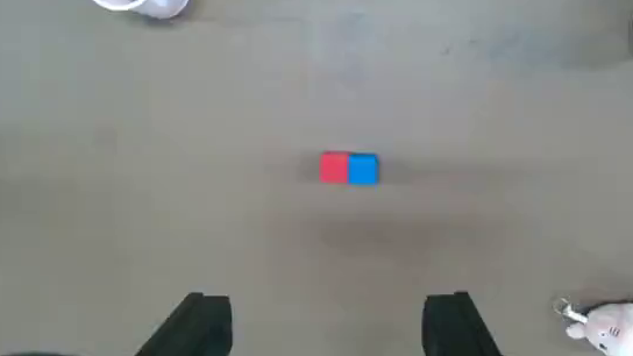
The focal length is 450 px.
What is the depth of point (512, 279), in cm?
62.2
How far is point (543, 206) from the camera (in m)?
0.601
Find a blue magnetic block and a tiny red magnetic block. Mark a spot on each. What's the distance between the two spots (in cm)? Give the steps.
Blue magnetic block: at (362, 163), depth: about 56.7 cm
Tiny red magnetic block: at (334, 161), depth: about 56.9 cm
Difference across the image: about 3.5 cm
Depth difference = 56.9 - 56.7 = 0.2 cm
Straight-line distance = sqrt(difference across the image^2 + depth difference^2) = sqrt(3.5^2 + 0.2^2) = 3.5 cm
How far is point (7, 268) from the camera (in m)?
0.655
